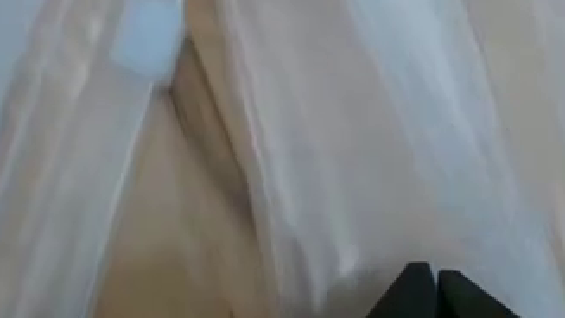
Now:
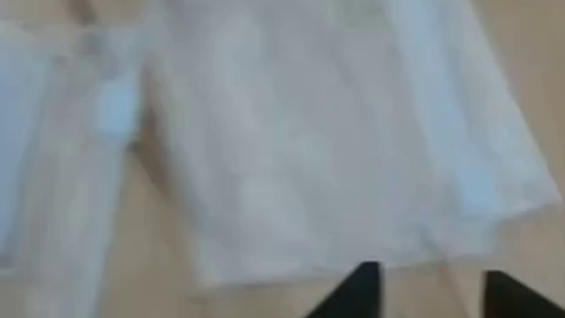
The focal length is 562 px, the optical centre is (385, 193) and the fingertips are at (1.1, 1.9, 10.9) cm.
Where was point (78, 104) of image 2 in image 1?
[93, 20]
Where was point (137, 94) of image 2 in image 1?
[182, 20]
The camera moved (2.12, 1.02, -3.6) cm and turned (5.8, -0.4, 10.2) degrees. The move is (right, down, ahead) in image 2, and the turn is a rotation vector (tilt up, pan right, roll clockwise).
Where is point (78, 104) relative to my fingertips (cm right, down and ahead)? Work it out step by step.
In image 1: (93, 20)
Lens distortion: small
Without the rotation = (93, 20) rotated by (-5.8, 0.4, -10.2) degrees = (84, 133)
Disparity in y = 133 - 104 = 29 px
Pixels from centre = 133 - 193 = -60 px
Depth = (focal length · move down - pixels from centre · move ahead) / disparity = (562 · 1.02 - (-60) · (-3.6)) / 29 = (573.24 - 216) / 29 = 357.24 / 29 = 12.3 cm
Right of the camera = (x - centre x) · depth / focal length = (78 - 385) · 12.3 / 562 = -6.7 cm
Down from the camera = (y - centre y) · depth / focal length = (104 - 193) · 12.3 / 562 = -1.9 cm
From the fingertips = (right, down, depth) - fingertips = (-6.7, -1.9, 12.3) - (1.1, 1.9, 10.9) = (-7.8, -3.8, 1.4) cm
If I closed now, would that point be between the fingertips? no
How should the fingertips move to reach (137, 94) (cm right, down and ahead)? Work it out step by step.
In image 1: (182, 20)
Lens distortion: small
Without the rotation = (182, 20) rotated by (-5.8, 0.4, -10.2) degrees = (169, 118)
Disparity in x = 169 - 137 = 32 px
Pixels from centre = 169 - 385 = -216 px
Depth = (focal length · move right - pixels from centre · move ahead) / disparity = (562 · 2.12 - (-216) · (-3.6)) / 32 = (1191.44 - 777.6) / 32 = 413.84 / 32 = 12.9 cm
Right of the camera = (x - centre x) · depth / focal length = (137 - 385) · 12.9 / 562 = -5.7 cm
Down from the camera = (y - centre y) · depth / focal length = (94 - 193) · 12.9 / 562 = -2.3 cm
From the fingertips = (right, down, depth) - fingertips = (-5.7, -2.3, 12.9) - (1.1, 1.9, 10.9) = (-6.8, -4.2, 2.0) cm
If I closed now, would that point be between the fingertips? no
